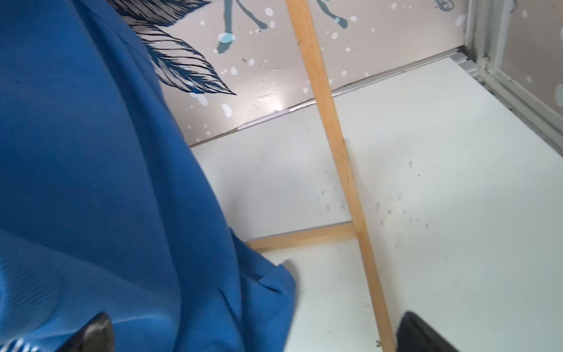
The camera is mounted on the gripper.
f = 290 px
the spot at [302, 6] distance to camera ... 17 cm.
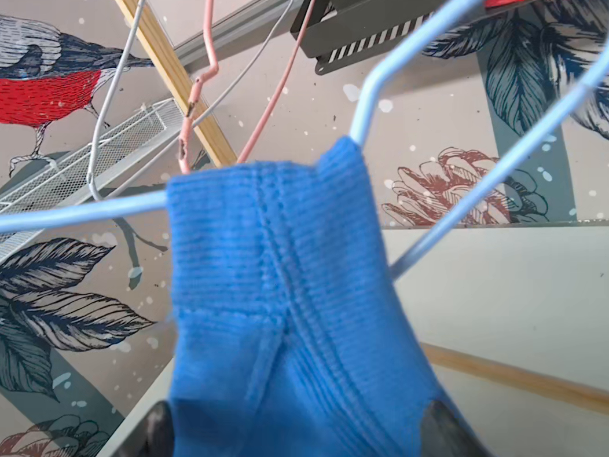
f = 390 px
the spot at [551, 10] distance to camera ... 47 cm.
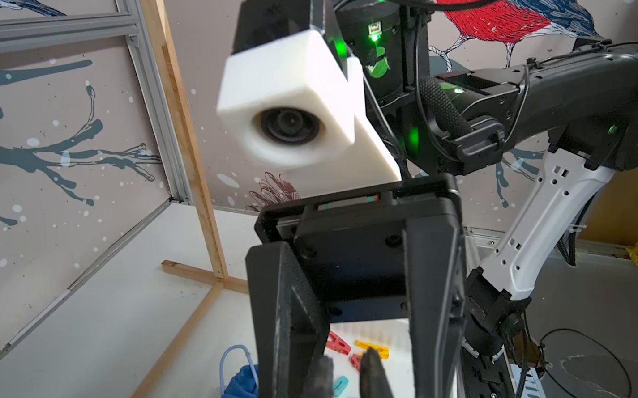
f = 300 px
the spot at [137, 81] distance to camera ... 76 cm.
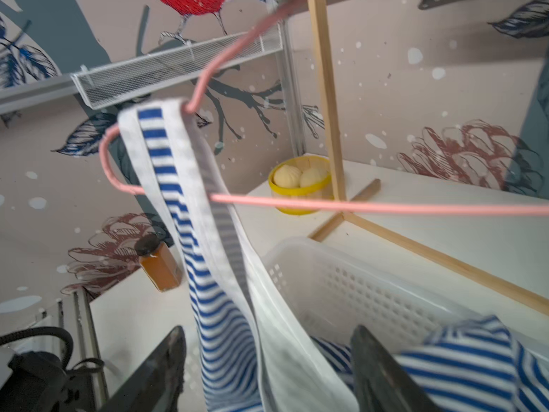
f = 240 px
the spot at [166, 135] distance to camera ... 12 cm.
